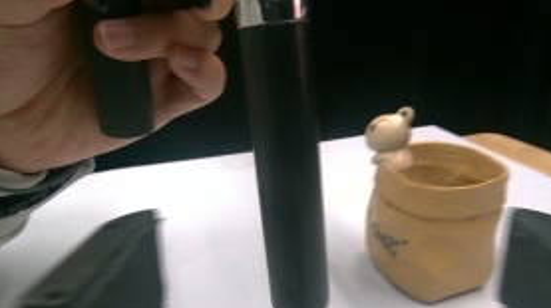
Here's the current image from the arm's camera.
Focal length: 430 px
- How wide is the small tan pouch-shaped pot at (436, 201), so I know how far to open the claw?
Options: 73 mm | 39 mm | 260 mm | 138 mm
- 73 mm
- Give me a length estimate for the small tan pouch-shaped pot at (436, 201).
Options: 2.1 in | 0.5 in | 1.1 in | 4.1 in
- 4.1 in
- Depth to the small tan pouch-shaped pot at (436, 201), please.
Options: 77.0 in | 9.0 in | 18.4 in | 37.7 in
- 9.0 in
